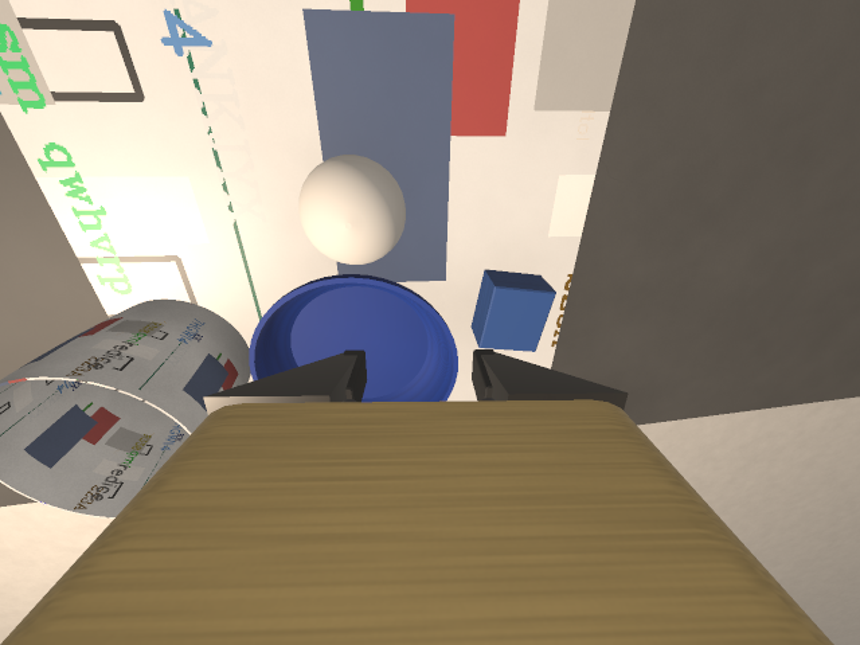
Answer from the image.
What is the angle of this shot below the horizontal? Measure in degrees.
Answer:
59°
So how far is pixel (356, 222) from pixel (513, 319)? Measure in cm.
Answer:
10.1 centimetres
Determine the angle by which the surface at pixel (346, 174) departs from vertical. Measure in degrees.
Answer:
39°
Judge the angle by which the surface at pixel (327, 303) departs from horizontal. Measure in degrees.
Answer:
0°
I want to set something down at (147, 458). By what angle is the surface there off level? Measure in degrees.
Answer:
86°
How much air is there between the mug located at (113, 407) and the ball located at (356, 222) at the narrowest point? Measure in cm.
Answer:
8.0 centimetres
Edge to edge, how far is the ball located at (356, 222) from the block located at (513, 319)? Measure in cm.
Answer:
5.6 centimetres
